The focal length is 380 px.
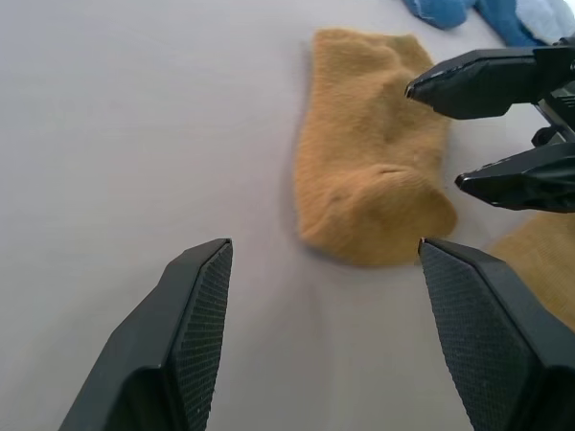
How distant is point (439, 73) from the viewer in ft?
0.545

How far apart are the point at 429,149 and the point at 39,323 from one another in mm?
189

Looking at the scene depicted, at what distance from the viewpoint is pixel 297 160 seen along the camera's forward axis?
162 mm

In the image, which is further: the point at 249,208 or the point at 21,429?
the point at 249,208

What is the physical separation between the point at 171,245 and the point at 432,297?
0.076 metres

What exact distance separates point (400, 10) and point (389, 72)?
0.172m

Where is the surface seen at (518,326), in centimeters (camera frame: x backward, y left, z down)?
(-6.1, -3.8, 1.8)

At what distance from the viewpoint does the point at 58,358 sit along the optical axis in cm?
8.6

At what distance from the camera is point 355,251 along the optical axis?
5.50 inches

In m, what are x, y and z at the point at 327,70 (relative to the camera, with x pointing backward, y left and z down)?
(-0.208, -0.022, -0.080)

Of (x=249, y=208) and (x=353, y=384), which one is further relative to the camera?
(x=249, y=208)

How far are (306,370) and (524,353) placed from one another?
6.3 cm

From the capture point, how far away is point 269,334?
0.109m

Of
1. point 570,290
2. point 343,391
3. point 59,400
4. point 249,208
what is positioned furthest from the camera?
point 570,290

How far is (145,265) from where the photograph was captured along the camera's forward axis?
0.105m

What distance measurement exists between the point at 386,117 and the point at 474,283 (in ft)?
0.478

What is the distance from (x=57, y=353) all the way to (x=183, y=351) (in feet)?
0.145

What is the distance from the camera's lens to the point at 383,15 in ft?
1.030

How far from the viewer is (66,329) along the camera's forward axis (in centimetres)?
9.0

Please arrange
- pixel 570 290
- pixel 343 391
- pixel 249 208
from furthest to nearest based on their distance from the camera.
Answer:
1. pixel 570 290
2. pixel 249 208
3. pixel 343 391

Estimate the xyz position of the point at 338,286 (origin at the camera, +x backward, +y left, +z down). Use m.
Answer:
(-0.132, -0.018, 0.025)

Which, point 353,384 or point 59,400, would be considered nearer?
point 59,400

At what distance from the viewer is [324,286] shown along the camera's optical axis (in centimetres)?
12.9
